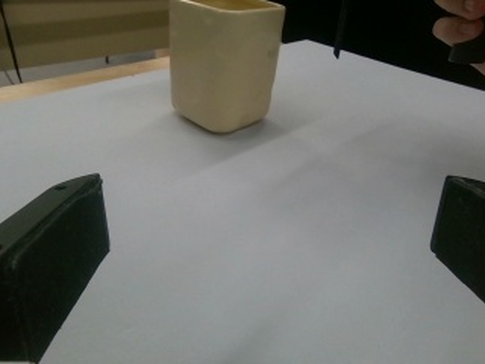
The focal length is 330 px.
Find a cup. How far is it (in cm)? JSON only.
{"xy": [225, 31], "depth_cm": 25.7}
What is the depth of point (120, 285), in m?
0.180
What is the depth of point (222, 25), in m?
0.255
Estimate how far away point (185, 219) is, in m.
0.226
